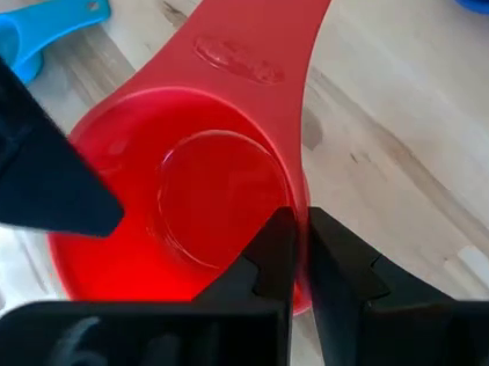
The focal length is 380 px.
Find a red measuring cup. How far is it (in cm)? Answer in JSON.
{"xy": [189, 139], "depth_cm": 13.6}
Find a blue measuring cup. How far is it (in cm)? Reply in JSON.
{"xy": [19, 30], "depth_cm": 29.9}
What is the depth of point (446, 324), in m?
0.037
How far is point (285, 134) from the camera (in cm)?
10.1
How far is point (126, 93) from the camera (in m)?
0.108
